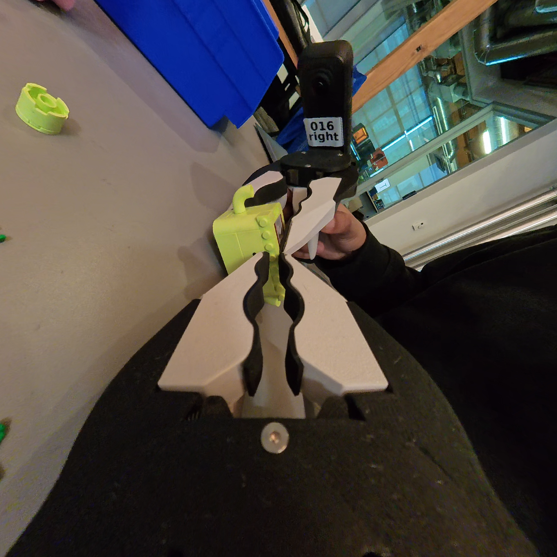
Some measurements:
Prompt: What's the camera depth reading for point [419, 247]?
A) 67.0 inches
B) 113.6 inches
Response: B

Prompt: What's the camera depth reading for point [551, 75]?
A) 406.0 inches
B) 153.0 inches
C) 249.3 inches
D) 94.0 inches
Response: D

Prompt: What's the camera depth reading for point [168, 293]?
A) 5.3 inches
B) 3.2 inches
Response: A

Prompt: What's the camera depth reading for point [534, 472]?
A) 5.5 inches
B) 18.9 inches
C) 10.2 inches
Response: A

